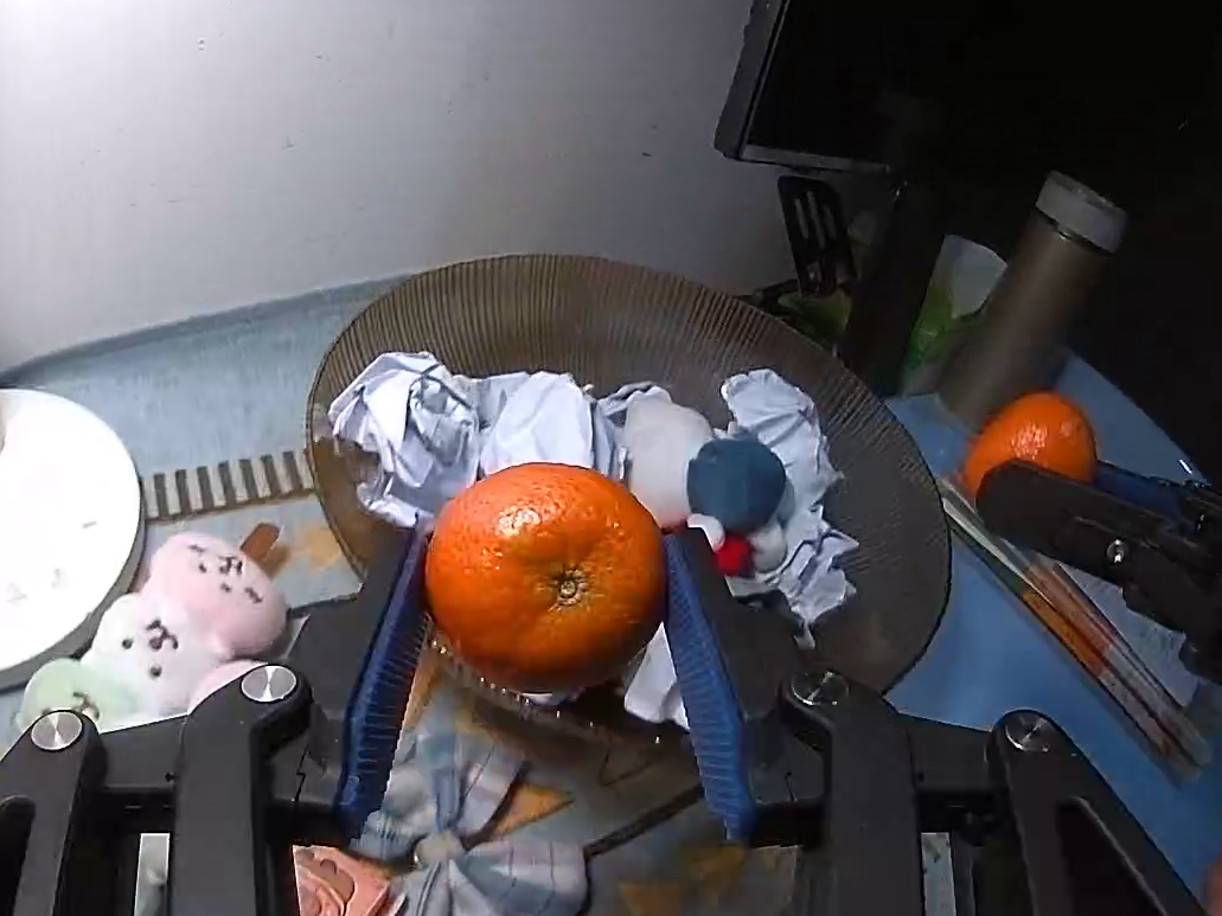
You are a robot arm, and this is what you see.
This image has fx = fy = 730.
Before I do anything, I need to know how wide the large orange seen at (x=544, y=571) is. 3.7 cm
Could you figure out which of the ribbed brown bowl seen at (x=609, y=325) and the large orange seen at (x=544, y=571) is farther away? the ribbed brown bowl
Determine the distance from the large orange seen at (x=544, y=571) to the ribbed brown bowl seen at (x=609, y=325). 30.2 cm
